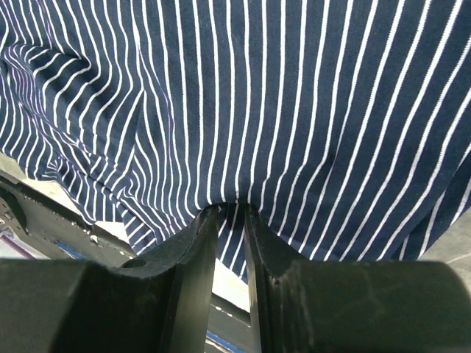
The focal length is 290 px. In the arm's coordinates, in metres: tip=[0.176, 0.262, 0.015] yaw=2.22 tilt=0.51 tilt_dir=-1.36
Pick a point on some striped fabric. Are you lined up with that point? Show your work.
Striped fabric: at (318, 112)
Going straight down, the gripper lands at: (230, 210)
Gap right in the picture ≈ 0.035 m
Gap up in the picture ≈ 0.061 m
Picture right, in the arm's axes = (cos(yaw), sin(yaw)) = (cos(2.22), sin(2.22)) = (-0.605, 0.797)
Picture up, in the arm's axes = (-sin(yaw), cos(yaw)) = (-0.797, -0.605)
Move = gap right × picture right + gap up × picture up = 0.035 × (-0.605, 0.797) + 0.061 × (-0.797, -0.605) = (-0.070, -0.009) m
Goal = tip + move = (0.176, 0.262) + (-0.070, -0.009) = (0.106, 0.253) m
Length of the move = √((-0.070)² + (-0.009)²) = 0.071 m
Lined up (within 0.02 m)? 0.071 ≥ 0.02, so no
